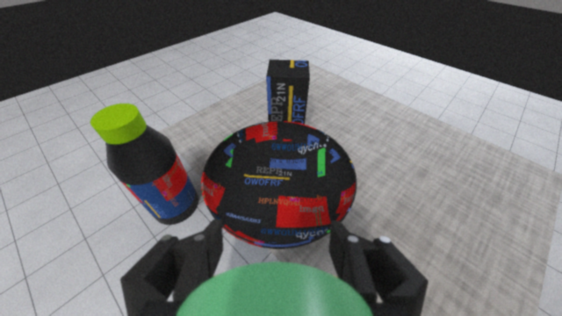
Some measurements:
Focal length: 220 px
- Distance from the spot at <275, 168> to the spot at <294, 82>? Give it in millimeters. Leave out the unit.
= 105
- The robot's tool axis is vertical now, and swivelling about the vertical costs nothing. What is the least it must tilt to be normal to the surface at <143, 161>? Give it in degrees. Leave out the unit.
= 65
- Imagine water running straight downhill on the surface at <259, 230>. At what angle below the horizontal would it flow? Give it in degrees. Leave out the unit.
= 31
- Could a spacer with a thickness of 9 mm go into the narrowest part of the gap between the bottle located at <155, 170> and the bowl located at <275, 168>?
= Yes.
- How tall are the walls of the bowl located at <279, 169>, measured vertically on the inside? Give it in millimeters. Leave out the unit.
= 37
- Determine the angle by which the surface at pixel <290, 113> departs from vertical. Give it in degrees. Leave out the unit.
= 0
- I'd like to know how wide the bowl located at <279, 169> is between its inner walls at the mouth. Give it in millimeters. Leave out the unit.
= 153
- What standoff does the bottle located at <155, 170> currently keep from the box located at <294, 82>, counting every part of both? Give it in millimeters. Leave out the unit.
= 119
